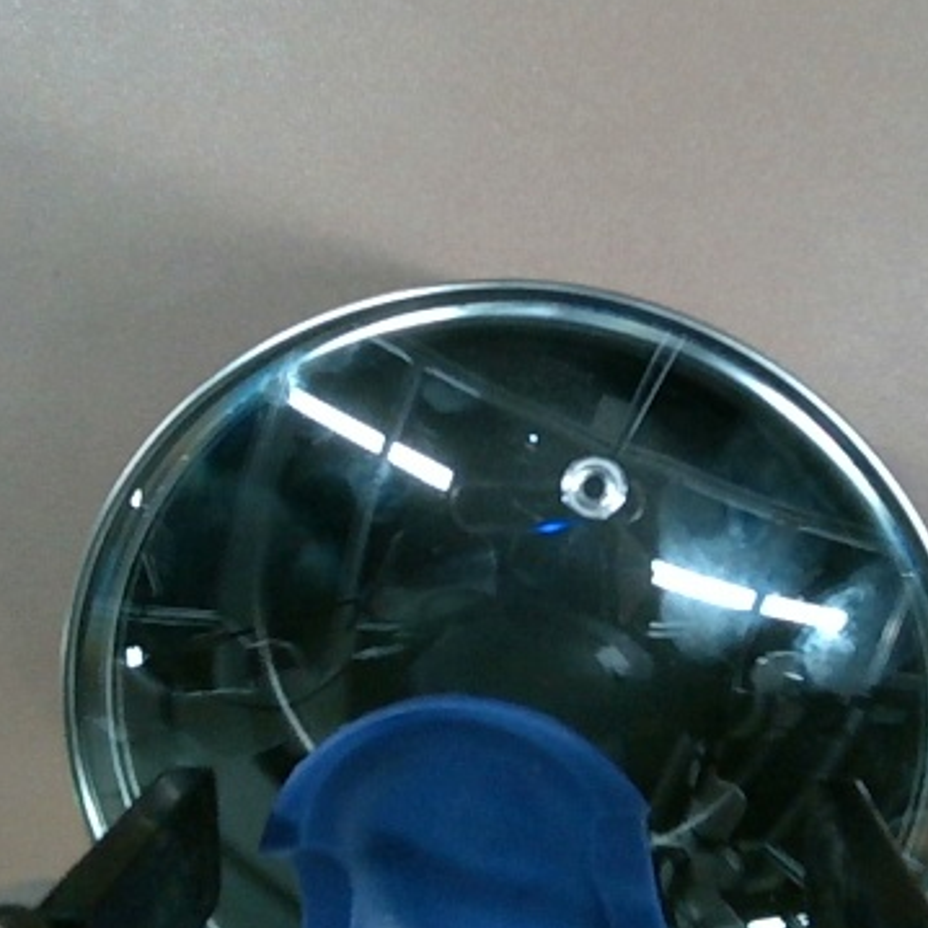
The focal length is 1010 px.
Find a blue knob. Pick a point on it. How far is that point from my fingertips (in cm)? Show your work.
Where the fingertips would meet: at (513, 834), depth ≈ 16.4 cm
Blue knob: at (471, 875), depth ≈ 14.5 cm
Ahead = object depth - fingertip depth = 14.5 - 16.4 = -1.9 cm
Right of the fingertips ≈ -0.5 cm
Down from the fingertips ≈ -0.1 cm
Straight-line distance = √(ahead² + right² + down²) = √((-1.9)² + (-0.5)² + (-0.1)²) = 2.0 cm
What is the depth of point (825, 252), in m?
0.25
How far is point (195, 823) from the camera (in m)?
0.14
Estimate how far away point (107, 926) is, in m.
0.12
